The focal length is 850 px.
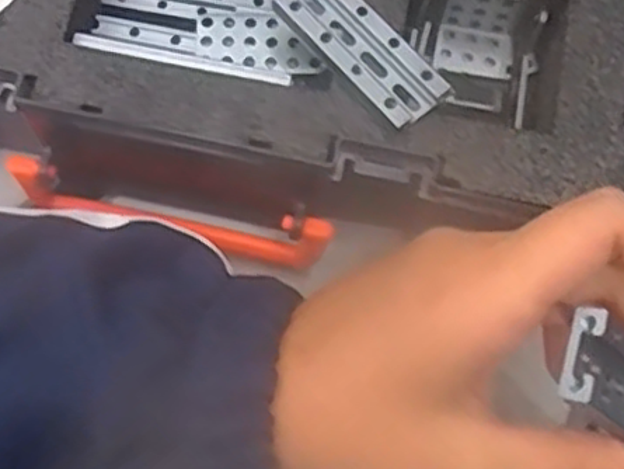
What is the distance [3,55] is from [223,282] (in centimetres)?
11.0

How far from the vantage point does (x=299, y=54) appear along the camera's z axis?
0.305 m

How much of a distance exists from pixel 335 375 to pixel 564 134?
116 mm

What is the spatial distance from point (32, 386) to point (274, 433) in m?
0.069

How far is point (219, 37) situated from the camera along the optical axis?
11.99 inches

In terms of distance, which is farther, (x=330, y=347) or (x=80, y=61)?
(x=80, y=61)

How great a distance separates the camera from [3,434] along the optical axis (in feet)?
0.776

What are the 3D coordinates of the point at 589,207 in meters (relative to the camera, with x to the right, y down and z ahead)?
(0.068, -0.007, 0.220)

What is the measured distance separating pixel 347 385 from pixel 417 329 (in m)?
0.024

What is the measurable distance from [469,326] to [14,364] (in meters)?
0.125

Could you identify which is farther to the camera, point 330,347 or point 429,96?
point 429,96

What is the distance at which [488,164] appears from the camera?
0.281 metres

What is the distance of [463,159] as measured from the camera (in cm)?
28.1

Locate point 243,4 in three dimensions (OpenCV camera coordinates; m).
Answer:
(-0.027, -0.087, 0.314)

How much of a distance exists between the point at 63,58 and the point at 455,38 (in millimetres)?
142

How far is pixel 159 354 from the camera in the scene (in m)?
0.238

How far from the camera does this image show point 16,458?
0.782ft

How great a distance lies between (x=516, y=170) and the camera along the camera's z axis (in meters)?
0.281

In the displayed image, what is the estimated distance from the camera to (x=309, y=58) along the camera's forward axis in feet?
1.002

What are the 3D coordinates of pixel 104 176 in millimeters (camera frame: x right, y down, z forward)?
(-83, -23, 329)
